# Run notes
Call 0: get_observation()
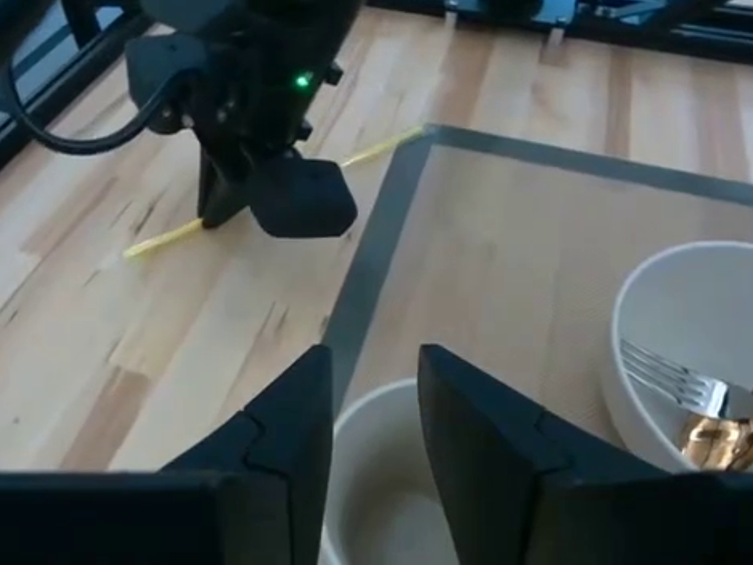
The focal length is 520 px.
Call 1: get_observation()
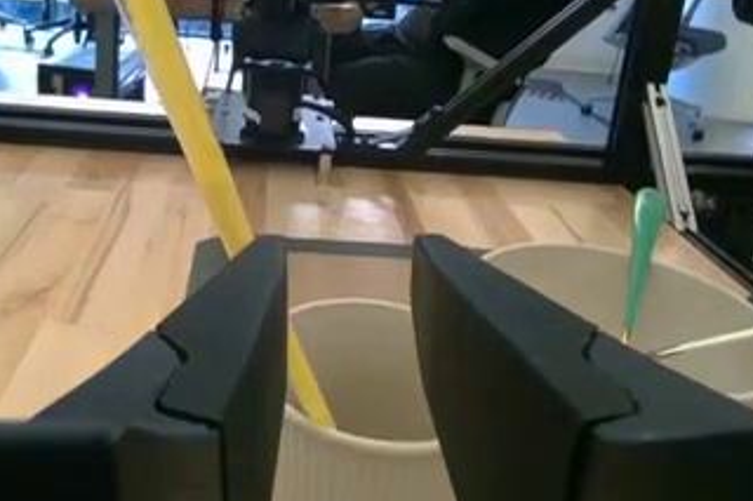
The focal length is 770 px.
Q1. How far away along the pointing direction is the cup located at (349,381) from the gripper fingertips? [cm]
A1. 14.8 cm.

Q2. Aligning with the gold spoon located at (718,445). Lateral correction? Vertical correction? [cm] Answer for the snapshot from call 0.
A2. Right: 19.5 cm and down: 12.0 cm.

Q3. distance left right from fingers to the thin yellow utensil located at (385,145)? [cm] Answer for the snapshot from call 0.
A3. Right: 3.6 cm.

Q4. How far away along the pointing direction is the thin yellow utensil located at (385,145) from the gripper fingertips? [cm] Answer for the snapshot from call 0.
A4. 36.6 cm.

